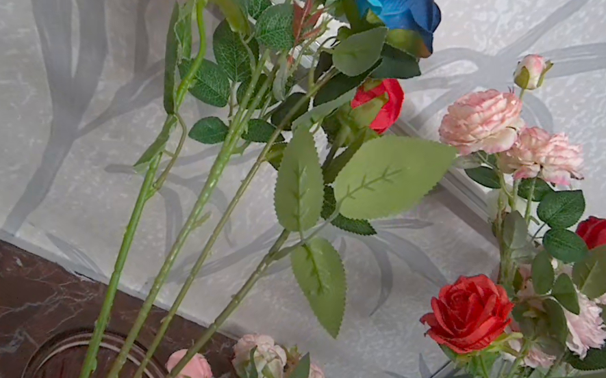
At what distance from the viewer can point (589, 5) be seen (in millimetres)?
635

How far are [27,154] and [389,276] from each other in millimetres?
578

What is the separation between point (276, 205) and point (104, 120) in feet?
1.10

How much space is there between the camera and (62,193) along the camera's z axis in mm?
541

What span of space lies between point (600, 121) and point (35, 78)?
0.78 m

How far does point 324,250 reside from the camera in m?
0.28

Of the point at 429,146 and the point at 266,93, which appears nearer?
the point at 429,146

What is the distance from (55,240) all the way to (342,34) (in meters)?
0.46

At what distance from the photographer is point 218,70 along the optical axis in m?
0.31

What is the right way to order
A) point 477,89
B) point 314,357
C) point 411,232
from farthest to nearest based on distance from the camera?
point 314,357, point 411,232, point 477,89

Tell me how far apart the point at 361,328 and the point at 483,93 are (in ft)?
1.59

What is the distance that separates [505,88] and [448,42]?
0.12 meters

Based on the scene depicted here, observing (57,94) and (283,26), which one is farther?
(57,94)

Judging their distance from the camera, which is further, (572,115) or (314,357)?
(314,357)

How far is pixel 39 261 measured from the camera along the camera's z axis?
0.53 meters

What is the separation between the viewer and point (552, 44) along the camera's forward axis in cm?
65.2

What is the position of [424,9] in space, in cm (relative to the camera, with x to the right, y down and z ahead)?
(7.6, -11.1, 31.2)

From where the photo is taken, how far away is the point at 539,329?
0.53 m

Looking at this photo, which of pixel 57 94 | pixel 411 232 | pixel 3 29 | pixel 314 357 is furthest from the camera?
pixel 314 357

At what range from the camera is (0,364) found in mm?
409

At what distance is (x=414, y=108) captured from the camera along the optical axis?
64.2cm

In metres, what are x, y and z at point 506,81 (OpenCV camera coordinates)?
(0.265, -0.137, 0.663)

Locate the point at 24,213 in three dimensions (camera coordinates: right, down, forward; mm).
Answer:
(-353, 30, 537)
